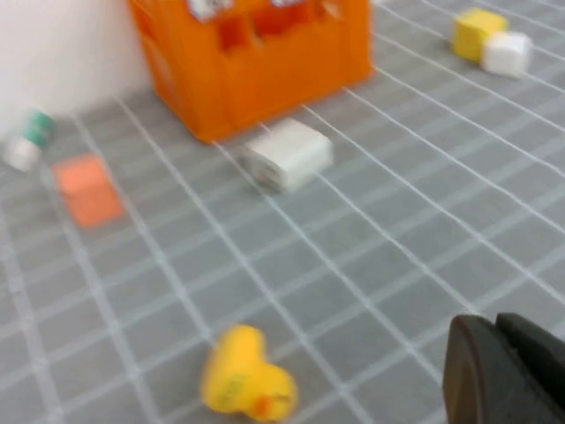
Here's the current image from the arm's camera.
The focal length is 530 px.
Judging from the image, how far is pixel (214, 162) from pixel (468, 331) in mm? Roughly is fine.
Answer:
393 mm
What's the depth of pixel (214, 162) in this frame in mm? Roughly is fine.
Answer:
477 mm
How far is pixel (70, 79) from where the picture was taken in mm? Roughly is fine.
Answer:
553 mm
What's the distance from my viewpoint to the white cube at (505, 53) in mm? Roughly is fine.
Answer:
510 mm
Need the farther of pixel (184, 398) and pixel (156, 183) from the camera.
Answer:
pixel (156, 183)
Between pixel (440, 341) and pixel (320, 219), what's closest to the camera?
Answer:
pixel (440, 341)
Check: pixel (468, 331) nearer than 44 mm to camera? Write 1 for yes and 0 for no.
Answer:
0
In three-dimensional space, how far apart are pixel (184, 398) and pixel (70, 79) in mm? Roughly is fine.
Answer:
384 mm
